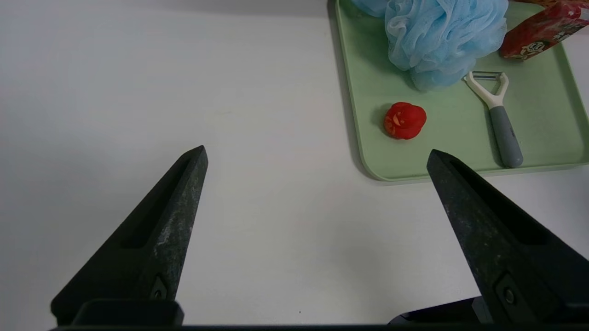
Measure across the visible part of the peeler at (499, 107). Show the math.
Physical span: about 13.7 cm
Endpoints: (482, 71), (523, 158)
Span in pixels = sqrt((523 - 482)^2 + (158 - 71)^2) = 96 px
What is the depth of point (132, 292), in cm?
6.3
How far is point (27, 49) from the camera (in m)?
0.294
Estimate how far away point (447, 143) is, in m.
0.380
